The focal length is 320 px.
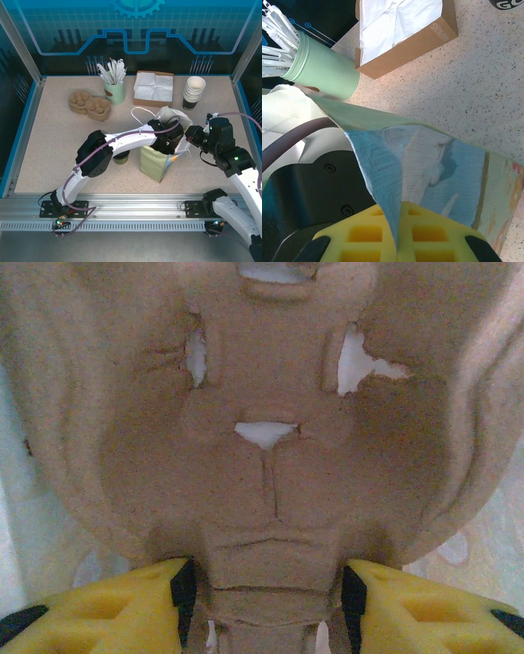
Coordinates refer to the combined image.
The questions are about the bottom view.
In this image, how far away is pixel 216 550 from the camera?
84 mm

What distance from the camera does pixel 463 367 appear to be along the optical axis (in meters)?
0.07

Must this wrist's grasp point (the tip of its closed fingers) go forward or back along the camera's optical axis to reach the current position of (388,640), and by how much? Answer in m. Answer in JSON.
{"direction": "back", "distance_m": 0.033}

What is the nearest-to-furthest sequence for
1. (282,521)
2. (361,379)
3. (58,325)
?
1. (58,325)
2. (282,521)
3. (361,379)

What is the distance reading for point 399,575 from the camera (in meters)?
0.08

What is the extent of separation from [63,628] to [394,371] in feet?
0.35

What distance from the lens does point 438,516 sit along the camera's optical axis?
0.276ft

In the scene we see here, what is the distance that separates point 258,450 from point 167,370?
0.120ft

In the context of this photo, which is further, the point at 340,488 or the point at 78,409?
the point at 340,488

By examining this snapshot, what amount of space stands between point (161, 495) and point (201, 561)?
2.1cm

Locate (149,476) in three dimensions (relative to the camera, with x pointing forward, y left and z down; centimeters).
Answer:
(8.9, 3.1, 0.5)

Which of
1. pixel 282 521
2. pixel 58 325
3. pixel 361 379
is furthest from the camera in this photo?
pixel 361 379

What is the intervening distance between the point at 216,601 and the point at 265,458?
45 millimetres

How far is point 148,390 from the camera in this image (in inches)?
3.43

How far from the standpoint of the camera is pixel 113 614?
71 millimetres

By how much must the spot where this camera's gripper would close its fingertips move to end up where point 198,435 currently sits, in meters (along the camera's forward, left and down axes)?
(0.011, 0.022, -0.041)

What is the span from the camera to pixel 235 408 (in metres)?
0.11

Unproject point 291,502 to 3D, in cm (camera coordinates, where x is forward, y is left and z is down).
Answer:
(9.0, -0.8, 1.3)

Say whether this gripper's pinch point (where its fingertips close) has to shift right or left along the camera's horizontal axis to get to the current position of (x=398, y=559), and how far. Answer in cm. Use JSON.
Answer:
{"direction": "right", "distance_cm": 3.7}

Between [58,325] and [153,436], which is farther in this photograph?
[153,436]

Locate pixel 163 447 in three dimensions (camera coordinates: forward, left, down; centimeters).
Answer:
(9.5, 2.9, -0.3)

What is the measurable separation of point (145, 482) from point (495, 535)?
0.14 metres

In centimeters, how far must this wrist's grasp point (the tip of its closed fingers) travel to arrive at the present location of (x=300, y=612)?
1.6

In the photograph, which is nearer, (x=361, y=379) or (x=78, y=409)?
(x=78, y=409)

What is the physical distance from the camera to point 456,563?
137 mm

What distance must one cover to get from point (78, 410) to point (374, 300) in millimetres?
87

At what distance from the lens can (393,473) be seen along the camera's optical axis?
93 millimetres
